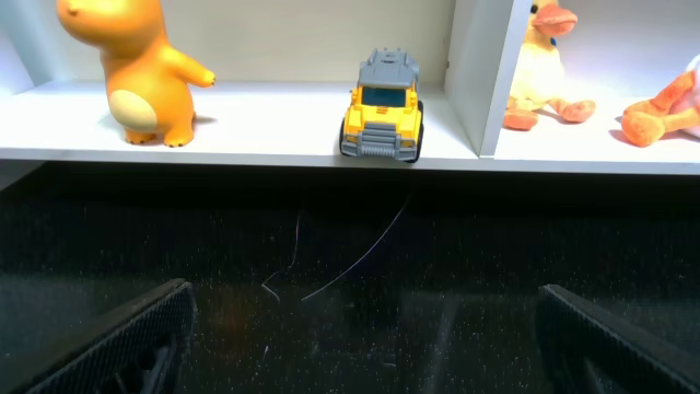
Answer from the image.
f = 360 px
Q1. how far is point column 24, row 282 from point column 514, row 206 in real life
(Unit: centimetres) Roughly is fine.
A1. 48 cm

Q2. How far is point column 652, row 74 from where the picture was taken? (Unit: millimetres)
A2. 412 mm

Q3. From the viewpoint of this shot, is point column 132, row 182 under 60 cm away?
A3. yep

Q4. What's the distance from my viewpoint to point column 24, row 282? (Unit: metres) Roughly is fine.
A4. 0.30 m

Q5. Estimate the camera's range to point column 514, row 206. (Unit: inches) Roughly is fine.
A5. 16 in

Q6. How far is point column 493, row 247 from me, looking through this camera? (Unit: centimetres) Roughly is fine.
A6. 34 cm

